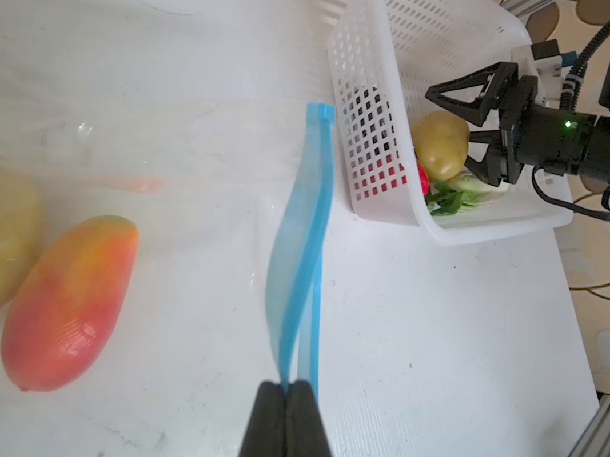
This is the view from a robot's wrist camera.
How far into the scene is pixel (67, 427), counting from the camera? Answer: ~0.224 metres.
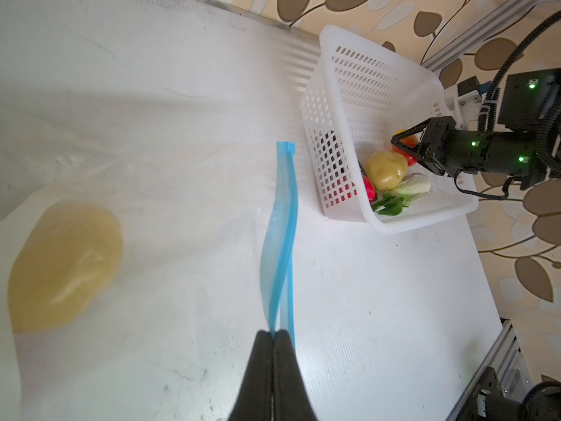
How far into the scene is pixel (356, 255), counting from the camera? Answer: ~0.393 metres.
